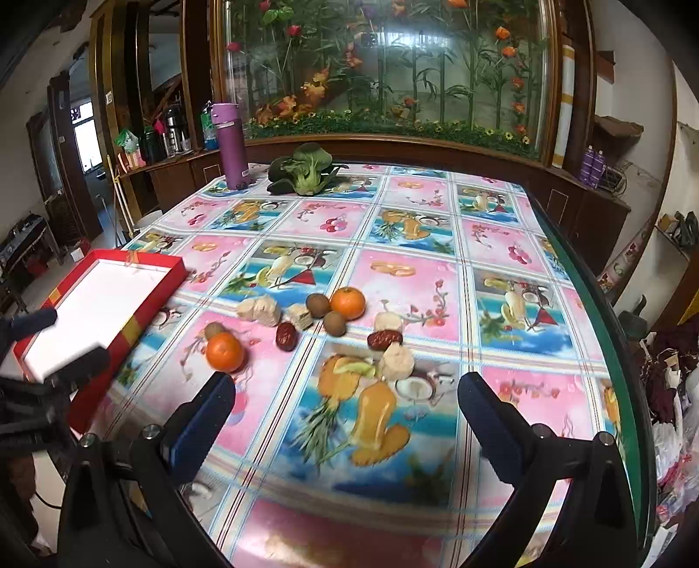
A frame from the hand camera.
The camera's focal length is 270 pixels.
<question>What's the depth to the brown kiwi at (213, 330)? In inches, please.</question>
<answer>Roughly 8.8 inches.</answer>
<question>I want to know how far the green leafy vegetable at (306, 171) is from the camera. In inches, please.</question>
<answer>Roughly 17.9 inches.</answer>
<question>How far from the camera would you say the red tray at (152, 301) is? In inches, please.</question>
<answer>Roughly 9.9 inches.</answer>
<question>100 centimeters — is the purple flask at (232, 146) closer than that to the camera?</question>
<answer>Yes.</answer>
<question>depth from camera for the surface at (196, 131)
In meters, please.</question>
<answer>Roughly 1.209 meters.</answer>
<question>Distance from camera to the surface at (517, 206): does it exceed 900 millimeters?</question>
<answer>No.</answer>
